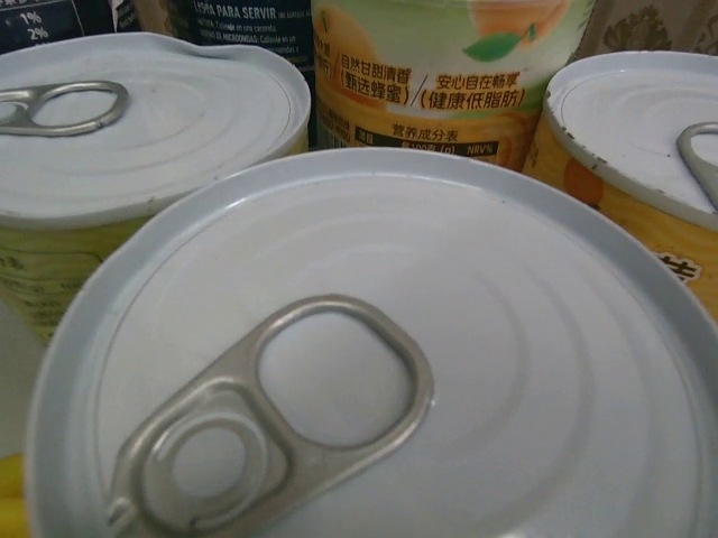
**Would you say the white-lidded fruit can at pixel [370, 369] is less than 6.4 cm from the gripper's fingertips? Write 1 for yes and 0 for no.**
1

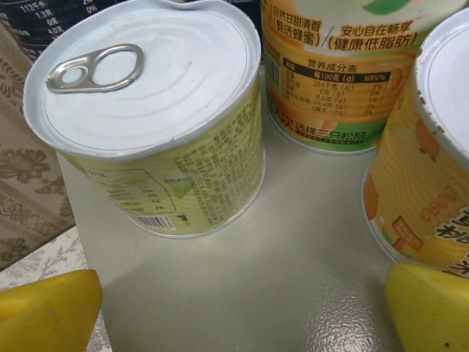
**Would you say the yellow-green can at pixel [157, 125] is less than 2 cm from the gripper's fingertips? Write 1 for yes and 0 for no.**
0

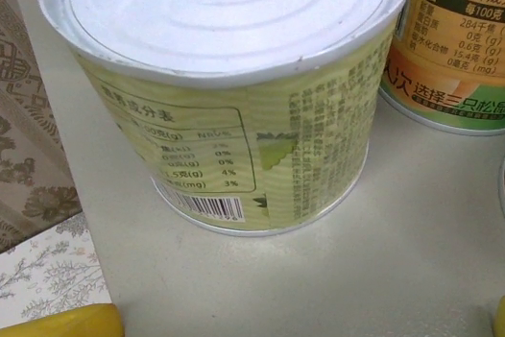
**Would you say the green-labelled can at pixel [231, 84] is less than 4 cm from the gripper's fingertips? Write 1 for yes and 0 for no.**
0

